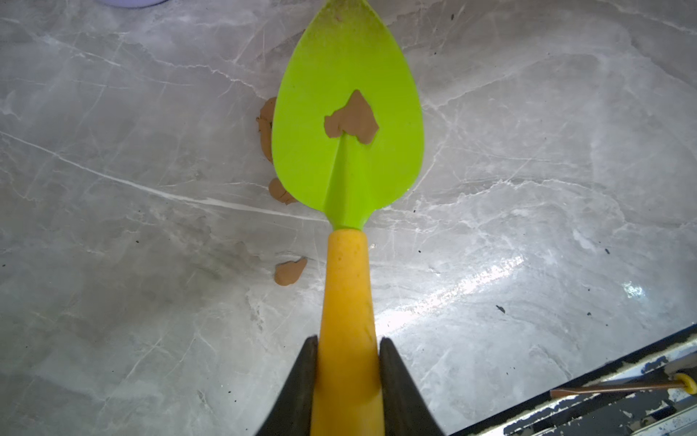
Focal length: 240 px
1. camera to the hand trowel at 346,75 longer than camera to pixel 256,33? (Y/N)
N
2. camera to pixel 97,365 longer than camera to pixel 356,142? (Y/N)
Y
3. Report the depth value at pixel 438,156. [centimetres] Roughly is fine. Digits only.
21
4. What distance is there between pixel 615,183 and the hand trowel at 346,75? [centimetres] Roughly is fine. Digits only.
25
